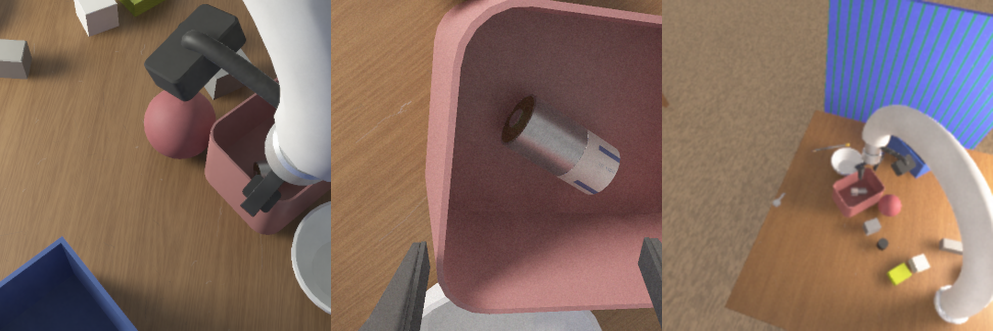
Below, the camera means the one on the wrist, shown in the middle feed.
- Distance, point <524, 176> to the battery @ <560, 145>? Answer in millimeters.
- 36 mm.
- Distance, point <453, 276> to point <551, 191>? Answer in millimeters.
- 83 mm.
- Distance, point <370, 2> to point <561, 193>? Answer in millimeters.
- 126 mm.
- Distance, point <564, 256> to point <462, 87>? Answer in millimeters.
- 87 mm.
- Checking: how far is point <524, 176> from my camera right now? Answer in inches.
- 8.3 in.
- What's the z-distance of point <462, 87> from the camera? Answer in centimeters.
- 19.0 cm.
